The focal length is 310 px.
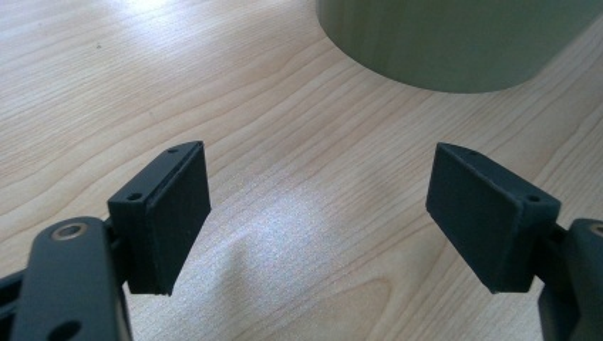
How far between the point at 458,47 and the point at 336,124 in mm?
70

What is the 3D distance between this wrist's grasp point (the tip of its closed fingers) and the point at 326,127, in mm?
59

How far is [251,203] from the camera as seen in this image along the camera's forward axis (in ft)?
0.458

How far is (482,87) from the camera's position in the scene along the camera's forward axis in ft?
0.568

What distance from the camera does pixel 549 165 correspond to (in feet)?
0.503

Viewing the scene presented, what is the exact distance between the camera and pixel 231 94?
0.173 m

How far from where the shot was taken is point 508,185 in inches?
3.04

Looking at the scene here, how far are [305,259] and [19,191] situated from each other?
13.4cm

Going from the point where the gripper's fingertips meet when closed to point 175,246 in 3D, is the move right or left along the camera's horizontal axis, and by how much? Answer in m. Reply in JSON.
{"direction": "left", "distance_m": 0.038}

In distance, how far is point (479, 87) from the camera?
0.568 ft

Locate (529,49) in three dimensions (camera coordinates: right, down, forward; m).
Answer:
(0.114, -0.061, 0.152)

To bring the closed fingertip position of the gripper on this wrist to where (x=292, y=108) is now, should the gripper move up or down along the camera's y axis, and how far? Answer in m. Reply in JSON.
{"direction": "up", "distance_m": 0.029}

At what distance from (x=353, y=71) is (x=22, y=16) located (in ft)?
0.733

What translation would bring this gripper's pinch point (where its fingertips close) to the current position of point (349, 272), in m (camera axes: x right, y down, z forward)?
(0.015, 0.046, 0.018)

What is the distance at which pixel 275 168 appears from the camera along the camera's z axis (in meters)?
0.149

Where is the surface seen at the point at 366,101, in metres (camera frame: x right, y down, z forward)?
(0.036, -0.039, 0.172)

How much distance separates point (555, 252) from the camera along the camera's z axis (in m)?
0.068

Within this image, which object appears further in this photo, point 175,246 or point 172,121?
point 172,121

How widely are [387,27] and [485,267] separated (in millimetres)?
126

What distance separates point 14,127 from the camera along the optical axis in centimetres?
15.9

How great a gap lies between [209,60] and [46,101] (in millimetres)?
91

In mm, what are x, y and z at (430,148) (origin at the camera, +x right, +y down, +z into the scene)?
(66, -11, 157)

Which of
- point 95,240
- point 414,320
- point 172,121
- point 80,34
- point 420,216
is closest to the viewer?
point 95,240

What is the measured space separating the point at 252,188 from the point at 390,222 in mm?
64

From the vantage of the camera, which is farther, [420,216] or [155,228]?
[420,216]

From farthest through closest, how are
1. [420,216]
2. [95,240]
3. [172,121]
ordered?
[172,121] > [420,216] > [95,240]

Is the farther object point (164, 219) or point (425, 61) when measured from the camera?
point (425, 61)
